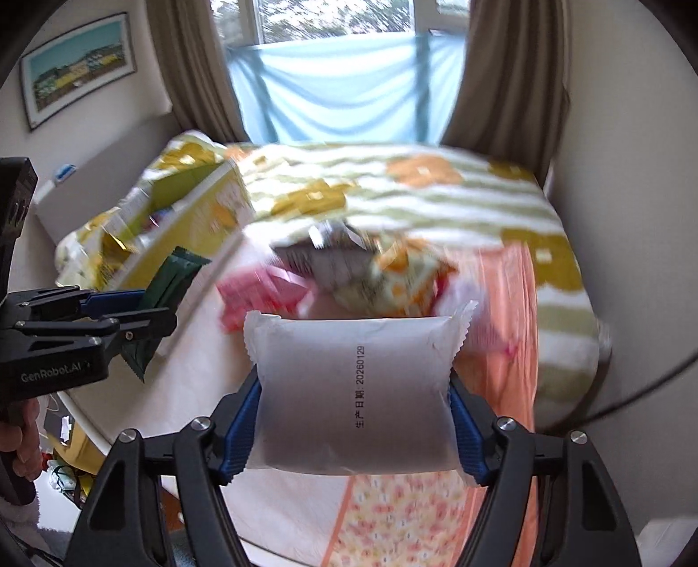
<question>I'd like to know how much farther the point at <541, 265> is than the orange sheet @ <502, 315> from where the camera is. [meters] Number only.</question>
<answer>0.273</answer>
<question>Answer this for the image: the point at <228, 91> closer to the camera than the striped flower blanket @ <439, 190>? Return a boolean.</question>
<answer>false</answer>
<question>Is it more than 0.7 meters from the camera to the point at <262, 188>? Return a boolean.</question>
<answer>true</answer>
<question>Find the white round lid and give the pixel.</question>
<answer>no white round lid in this image</answer>
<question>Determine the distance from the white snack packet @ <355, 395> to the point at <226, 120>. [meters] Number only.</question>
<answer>1.752</answer>
